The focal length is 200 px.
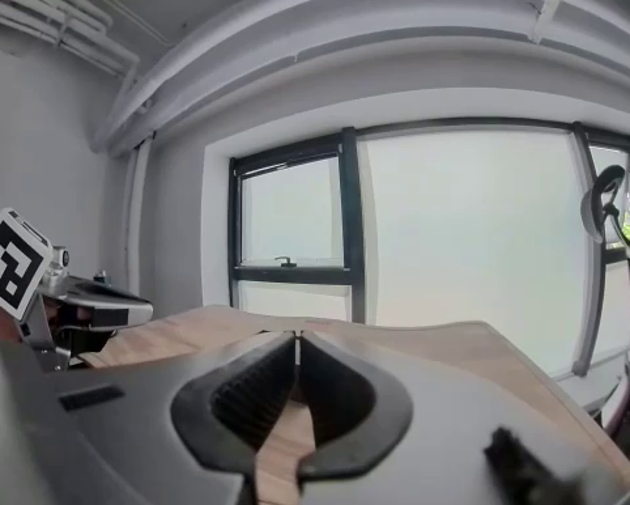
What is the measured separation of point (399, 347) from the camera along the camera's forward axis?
0.58m

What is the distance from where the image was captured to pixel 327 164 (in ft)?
3.98

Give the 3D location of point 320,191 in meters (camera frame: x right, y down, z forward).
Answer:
(0.042, -0.394, 1.242)

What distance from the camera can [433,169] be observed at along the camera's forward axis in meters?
1.03

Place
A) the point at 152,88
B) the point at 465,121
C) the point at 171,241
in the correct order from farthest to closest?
the point at 171,241 > the point at 465,121 > the point at 152,88

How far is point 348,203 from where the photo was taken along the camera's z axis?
1.10 metres

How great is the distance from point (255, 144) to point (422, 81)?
109.1cm

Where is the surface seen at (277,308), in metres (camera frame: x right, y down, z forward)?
(-0.258, 0.395, 1.362)

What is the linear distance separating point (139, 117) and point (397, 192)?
1.96 meters

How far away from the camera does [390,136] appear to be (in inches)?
42.80

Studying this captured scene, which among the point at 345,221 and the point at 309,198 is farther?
the point at 309,198

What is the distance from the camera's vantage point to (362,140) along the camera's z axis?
3.726 ft

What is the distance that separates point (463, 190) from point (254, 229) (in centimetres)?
140.5

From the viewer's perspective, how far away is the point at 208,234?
1205 millimetres

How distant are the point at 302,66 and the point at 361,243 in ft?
3.45

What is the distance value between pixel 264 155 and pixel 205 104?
1.844 ft

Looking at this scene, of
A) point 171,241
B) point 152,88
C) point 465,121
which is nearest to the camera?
point 152,88

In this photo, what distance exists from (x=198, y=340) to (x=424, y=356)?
74.3cm

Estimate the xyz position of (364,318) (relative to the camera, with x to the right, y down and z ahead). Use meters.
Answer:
(0.278, 0.373, 1.091)

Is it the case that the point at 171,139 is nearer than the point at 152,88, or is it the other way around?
the point at 152,88

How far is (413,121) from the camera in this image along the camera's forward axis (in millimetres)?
992

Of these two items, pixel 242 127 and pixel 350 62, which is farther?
pixel 242 127

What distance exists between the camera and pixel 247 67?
714 millimetres
